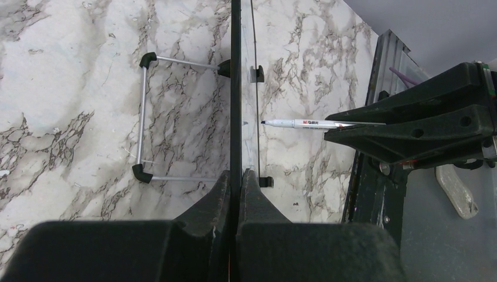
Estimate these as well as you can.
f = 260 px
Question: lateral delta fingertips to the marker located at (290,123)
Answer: Right 4.8 centimeters.

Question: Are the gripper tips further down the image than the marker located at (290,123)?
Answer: Yes.

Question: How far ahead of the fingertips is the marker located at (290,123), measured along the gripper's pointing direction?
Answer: 9.8 centimeters.

